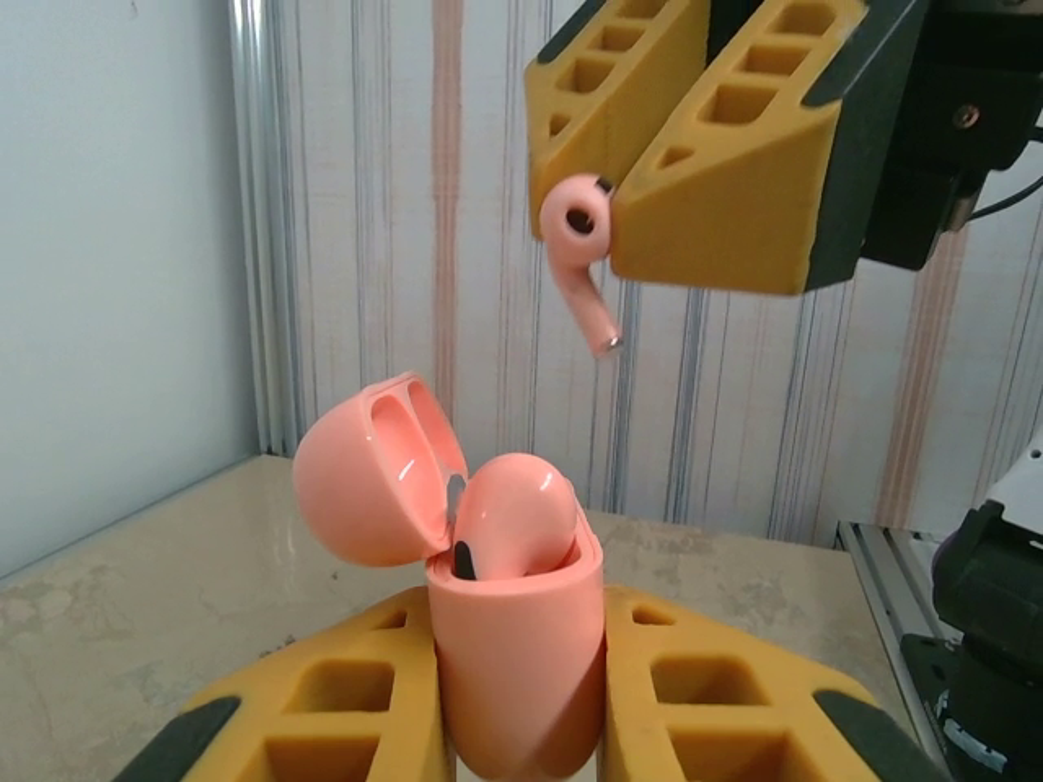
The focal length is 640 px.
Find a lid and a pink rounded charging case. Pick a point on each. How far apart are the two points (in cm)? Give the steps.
Lid: at (378, 463), depth: about 7.0 cm
Pink rounded charging case: at (519, 642), depth: about 6.8 cm
Gap across the image: about 2.4 cm
Depth gap = 7.0 - 6.8 = 0.2 cm
Distance = sqrt(gap across the image^2 + depth gap^2) = sqrt(2.4^2 + 0.2^2) = 2.4 cm
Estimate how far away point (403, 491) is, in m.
0.074
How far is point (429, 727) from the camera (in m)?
0.061
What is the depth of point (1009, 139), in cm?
13.0
